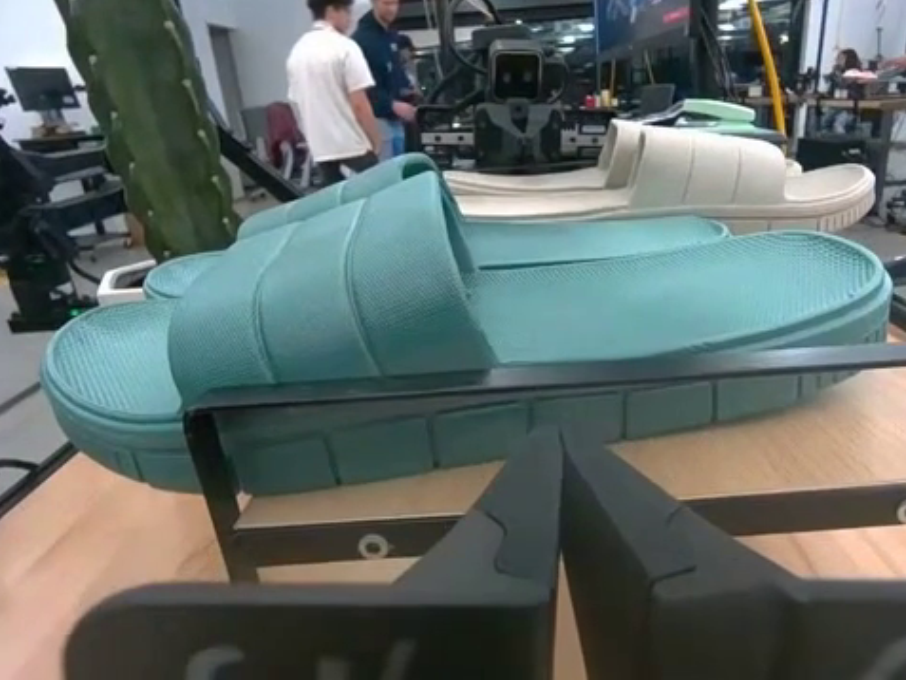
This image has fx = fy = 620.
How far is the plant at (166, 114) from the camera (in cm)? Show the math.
Physical size ≈ 6.5 cm
Edges: (104, 132), (208, 102)
Size in the image = √((208 - 104)² + (132 - 102)²) = 108 px
Depth = focal length × physical size / size in the image = 620 × 6.5 / 108 = 37.3 cm
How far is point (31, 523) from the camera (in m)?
0.401
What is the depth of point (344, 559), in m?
0.152
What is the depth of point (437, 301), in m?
0.145
